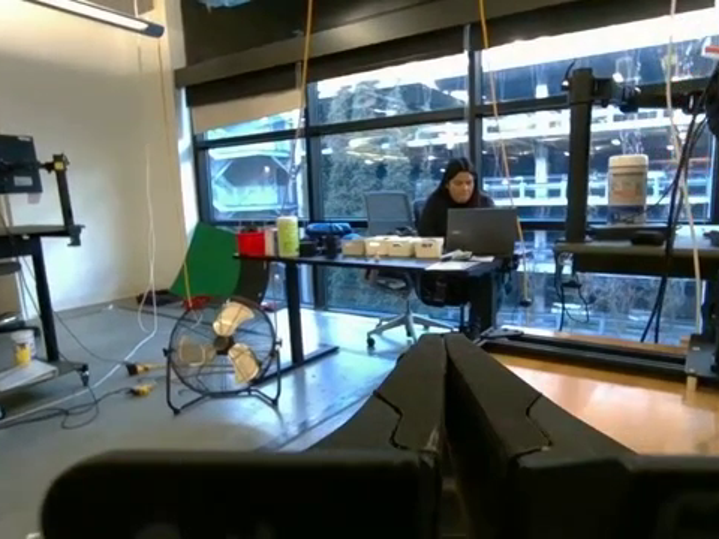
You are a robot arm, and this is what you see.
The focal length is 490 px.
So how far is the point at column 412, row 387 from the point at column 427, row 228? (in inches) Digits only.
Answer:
107.7
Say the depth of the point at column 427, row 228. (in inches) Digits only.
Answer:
109.2
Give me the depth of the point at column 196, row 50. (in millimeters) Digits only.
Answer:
4532
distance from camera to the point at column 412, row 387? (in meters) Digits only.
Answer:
0.077
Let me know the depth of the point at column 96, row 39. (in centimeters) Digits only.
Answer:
424.4
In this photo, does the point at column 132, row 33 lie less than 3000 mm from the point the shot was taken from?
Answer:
No
